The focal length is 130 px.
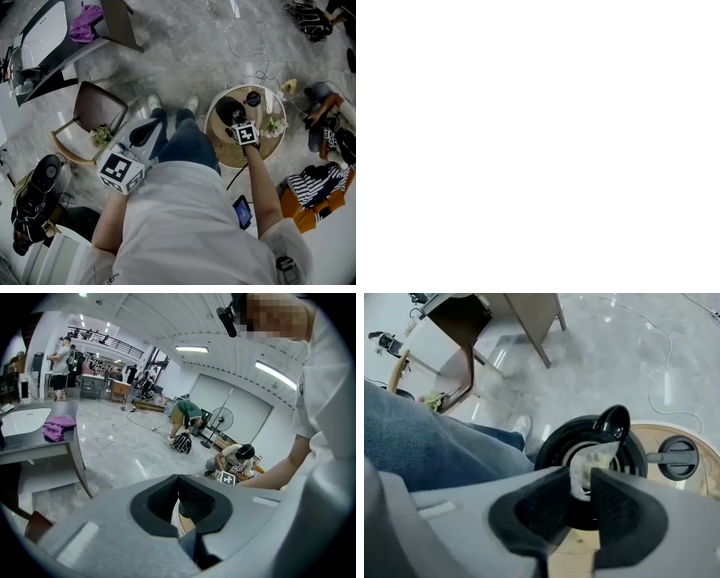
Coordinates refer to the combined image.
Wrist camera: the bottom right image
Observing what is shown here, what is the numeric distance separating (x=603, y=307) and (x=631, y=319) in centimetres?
32.4

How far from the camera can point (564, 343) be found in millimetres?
889

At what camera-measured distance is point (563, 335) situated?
908 mm

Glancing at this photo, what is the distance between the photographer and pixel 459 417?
126.1cm

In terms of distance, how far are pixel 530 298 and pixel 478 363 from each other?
101.0 cm

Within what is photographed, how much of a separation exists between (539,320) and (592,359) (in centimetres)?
45.4

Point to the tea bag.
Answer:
(588, 462)

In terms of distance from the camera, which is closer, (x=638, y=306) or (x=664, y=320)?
(x=664, y=320)

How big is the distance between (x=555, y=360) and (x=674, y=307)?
1.374 meters

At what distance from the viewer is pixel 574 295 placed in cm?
93.6

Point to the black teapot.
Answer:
(555,441)

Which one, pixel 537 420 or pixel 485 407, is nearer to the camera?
pixel 537 420

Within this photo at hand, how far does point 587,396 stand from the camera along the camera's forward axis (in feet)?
2.534

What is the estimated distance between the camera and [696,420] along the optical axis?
455 millimetres

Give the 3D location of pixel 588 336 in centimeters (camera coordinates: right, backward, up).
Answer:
(33.5, -81.0, 78.2)

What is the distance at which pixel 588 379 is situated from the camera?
779mm

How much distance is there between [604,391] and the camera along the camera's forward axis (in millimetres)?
727

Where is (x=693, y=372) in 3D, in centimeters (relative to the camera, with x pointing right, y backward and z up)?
(101.8, -44.1, 37.5)
